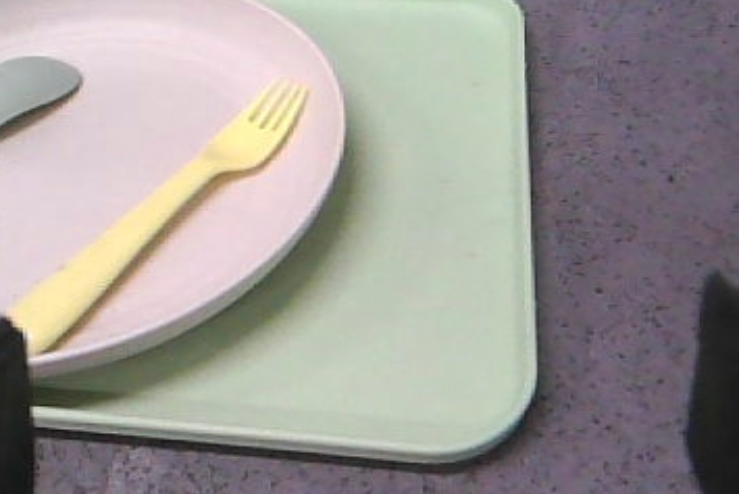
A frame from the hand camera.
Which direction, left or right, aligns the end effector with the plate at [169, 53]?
Left.
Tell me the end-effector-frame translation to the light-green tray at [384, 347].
13 mm right / 128 mm down / 198 mm forward.
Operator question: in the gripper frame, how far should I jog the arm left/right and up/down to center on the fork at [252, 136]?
38 mm left / 90 mm down.
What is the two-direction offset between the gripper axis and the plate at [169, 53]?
81 mm left / 73 mm down.
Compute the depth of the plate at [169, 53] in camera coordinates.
471 mm.
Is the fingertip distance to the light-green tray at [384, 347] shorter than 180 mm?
No.
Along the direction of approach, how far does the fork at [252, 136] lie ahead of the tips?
292 mm.
